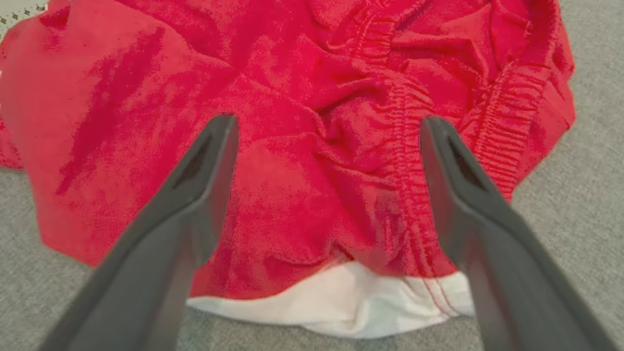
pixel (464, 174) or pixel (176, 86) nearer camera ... pixel (464, 174)
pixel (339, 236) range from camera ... 0.14 metres
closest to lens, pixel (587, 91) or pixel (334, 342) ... pixel (334, 342)
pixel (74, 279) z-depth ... 0.15 metres
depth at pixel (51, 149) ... 0.13 metres
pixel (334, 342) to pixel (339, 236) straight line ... 0.04 metres
